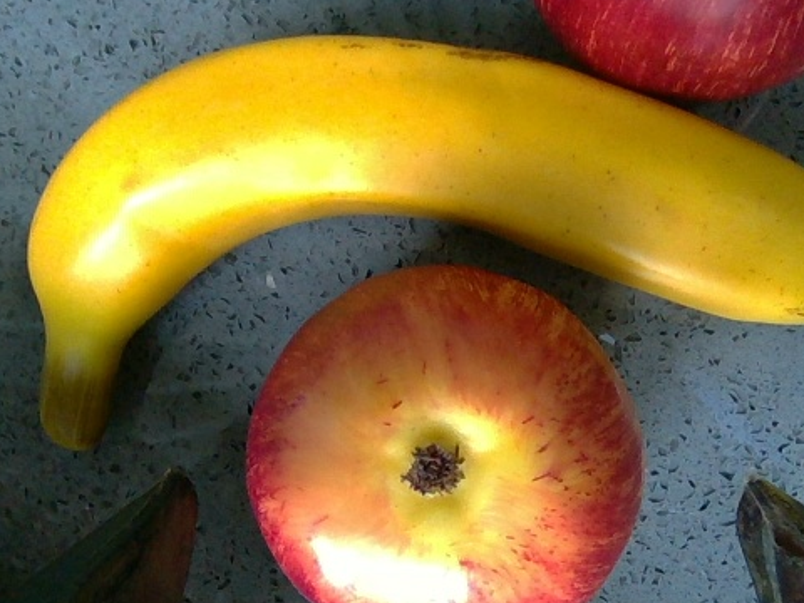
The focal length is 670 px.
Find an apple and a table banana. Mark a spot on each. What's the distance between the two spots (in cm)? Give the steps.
Apple: at (446, 438), depth ≈ 10.0 cm
Table banana: at (257, 138), depth ≈ 13.3 cm
Offset across the image ≈ 6.6 cm
Depth offset = 13.3 - 10.0 = 3.3 cm
Distance = √(offset across the image² + depth offset²) = √(6.6² + 3.3²) = 7.4 cm
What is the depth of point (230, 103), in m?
0.134
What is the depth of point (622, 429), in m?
0.106
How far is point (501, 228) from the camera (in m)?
0.137
